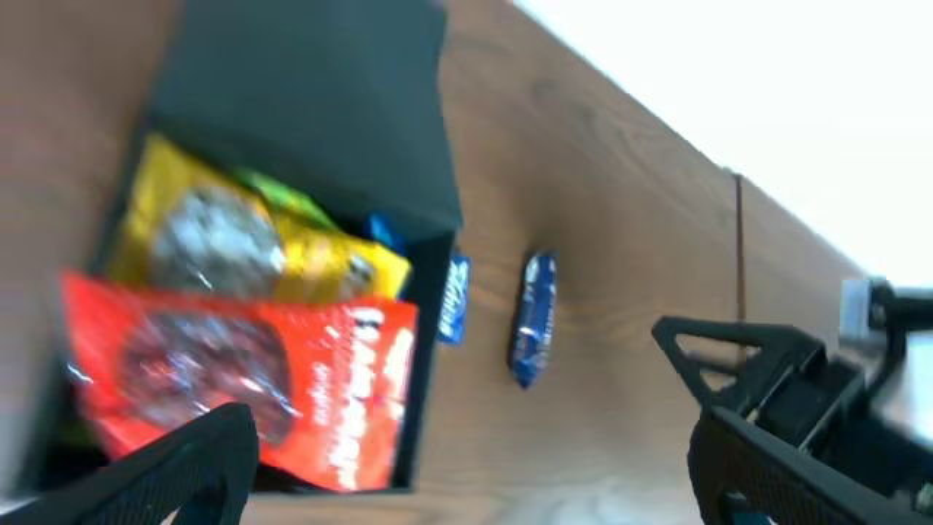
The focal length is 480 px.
For the gripper to line itself up with the small blue packet located at (540,289), does it need to move left or right?
right
Toward which side of the picture must the yellow packet located at (206,242) be pushed to come into line with the gripper?
right
Seen from the camera, does the yellow packet located at (206,242) have to move closer or farther to get over to the small blue packet located at (540,289)?
farther
